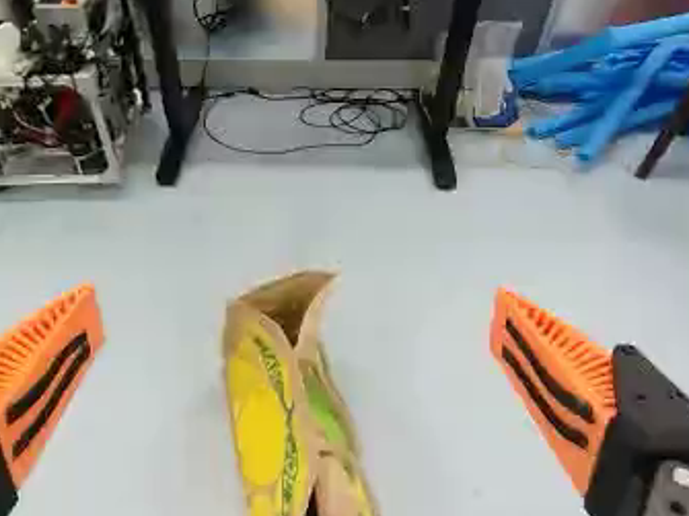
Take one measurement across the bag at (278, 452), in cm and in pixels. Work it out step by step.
Physical size: about 21.3 cm
Edge pixels: (238, 461), (354, 436)
Apparent size = sqrt((354 - 238)^2 + (461 - 436)^2) = 119 px
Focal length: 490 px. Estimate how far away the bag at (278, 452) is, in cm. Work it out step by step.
Depth = focal length * physical size / apparent size = 490 * 21.3 / 119 = 87.7 cm
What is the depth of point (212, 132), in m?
1.759
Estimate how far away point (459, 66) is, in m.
1.453
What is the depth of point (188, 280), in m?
1.260
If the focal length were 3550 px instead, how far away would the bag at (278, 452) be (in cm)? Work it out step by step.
Depth = focal length * physical size / apparent size = 3550 * 21.3 / 119 = 635.4 cm
